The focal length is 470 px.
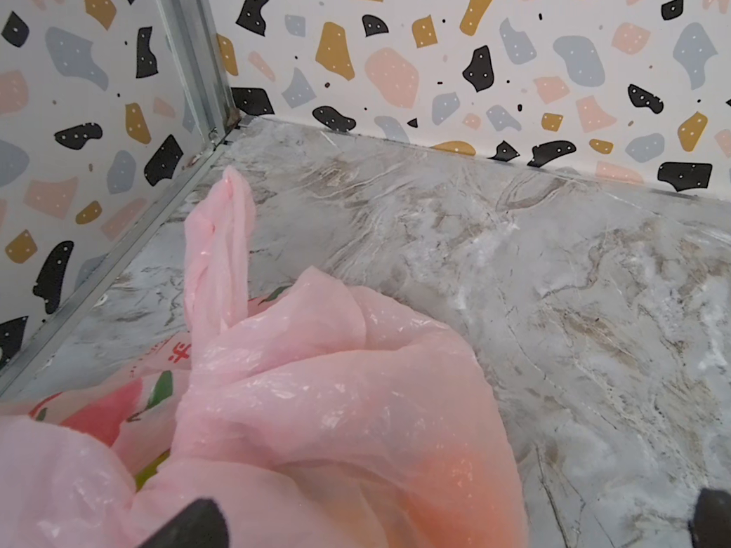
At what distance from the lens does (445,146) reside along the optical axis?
51.8 cm

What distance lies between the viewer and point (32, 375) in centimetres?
36.0

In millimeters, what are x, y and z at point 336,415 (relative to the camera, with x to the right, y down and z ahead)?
(-9, 52, 197)

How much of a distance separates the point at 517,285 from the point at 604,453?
13.6 centimetres

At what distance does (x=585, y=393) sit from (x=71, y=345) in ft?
1.135

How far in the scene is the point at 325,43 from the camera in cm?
48.3

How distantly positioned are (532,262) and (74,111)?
386 mm

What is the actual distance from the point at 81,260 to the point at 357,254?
0.769ft

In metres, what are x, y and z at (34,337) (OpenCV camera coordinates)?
(-0.247, 0.044, 0.428)

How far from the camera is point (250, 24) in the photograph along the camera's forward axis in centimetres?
49.5

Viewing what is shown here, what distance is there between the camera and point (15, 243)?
40.4 centimetres

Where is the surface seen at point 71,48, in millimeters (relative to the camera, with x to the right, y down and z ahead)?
(-219, -165, 413)

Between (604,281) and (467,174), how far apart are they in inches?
6.75

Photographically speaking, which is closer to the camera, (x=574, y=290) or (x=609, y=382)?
(x=609, y=382)

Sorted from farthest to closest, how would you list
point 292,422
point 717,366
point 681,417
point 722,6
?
point 722,6 > point 717,366 > point 681,417 > point 292,422

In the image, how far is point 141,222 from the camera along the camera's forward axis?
495 mm

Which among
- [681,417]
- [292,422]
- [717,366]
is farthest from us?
[717,366]

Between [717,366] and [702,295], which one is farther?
[702,295]

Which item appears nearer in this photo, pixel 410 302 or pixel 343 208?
pixel 410 302

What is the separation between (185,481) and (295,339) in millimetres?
63

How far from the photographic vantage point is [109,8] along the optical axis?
43.5 cm

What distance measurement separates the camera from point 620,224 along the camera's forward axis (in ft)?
1.338

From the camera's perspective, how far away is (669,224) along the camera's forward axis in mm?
405
